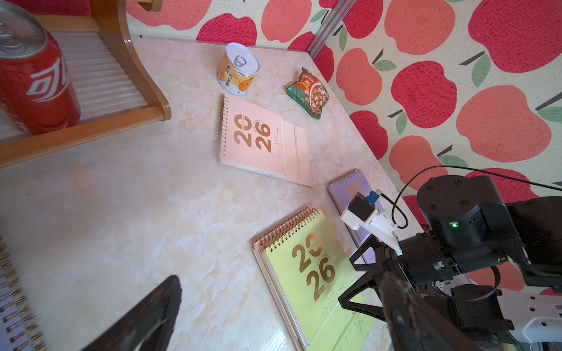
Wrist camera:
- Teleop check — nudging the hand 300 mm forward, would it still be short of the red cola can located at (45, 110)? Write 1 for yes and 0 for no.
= 0
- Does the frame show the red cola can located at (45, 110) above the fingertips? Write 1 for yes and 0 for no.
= 1
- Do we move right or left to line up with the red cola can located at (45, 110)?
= left
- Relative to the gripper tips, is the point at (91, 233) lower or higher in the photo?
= higher
